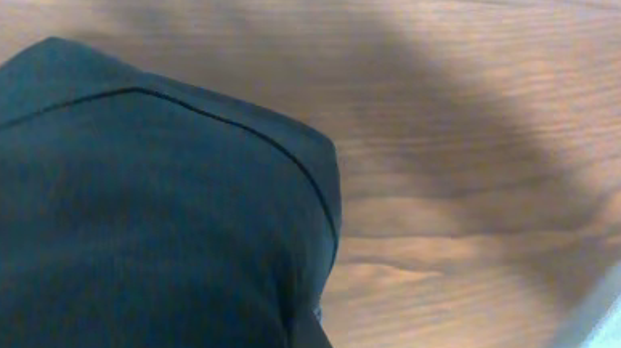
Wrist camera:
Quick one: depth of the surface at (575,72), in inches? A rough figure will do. Approximately 17 in
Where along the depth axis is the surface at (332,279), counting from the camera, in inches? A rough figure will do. Approximately 12 in
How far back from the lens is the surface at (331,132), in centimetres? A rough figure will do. Approximately 33 cm
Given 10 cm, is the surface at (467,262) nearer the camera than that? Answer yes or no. No
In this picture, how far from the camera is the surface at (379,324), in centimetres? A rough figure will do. Approximately 31 cm
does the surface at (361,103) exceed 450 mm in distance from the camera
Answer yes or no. No
